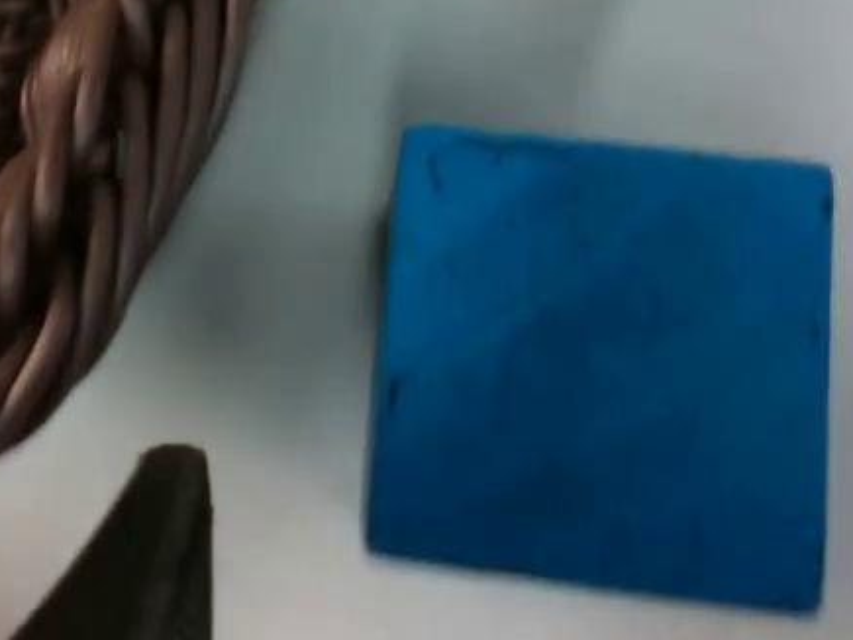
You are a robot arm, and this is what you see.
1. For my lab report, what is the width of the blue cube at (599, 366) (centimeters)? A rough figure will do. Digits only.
5
